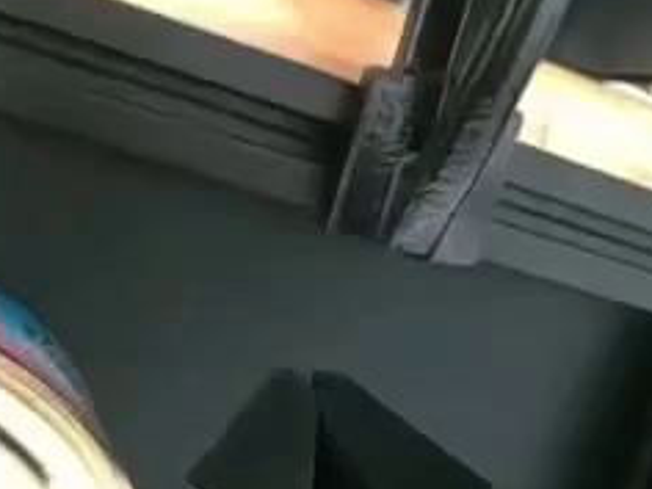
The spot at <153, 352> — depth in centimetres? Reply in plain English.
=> From where the picture was taken, the spot at <153, 352> is about 14.9 cm away.
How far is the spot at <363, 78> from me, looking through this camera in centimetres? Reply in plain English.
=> The z-distance from the camera to the spot at <363, 78> is 12.8 cm.
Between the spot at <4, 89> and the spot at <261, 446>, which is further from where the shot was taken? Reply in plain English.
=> Of the spot at <261, 446> and the spot at <4, 89>, the camera is farther from the spot at <4, 89>.
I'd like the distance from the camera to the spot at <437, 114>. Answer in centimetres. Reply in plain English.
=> The camera sees the spot at <437, 114> at a depth of 12.6 cm.
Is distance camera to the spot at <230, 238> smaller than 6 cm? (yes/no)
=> no
